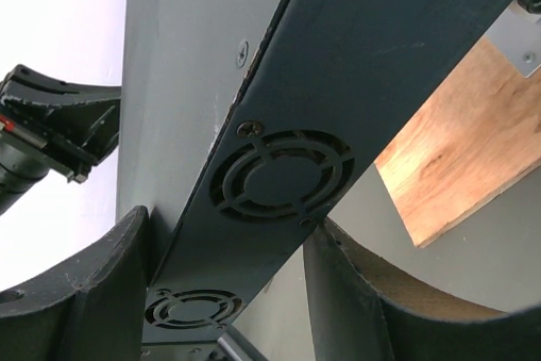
The gap from the gripper tips to the wooden board near (492, 122) is around 306 mm.
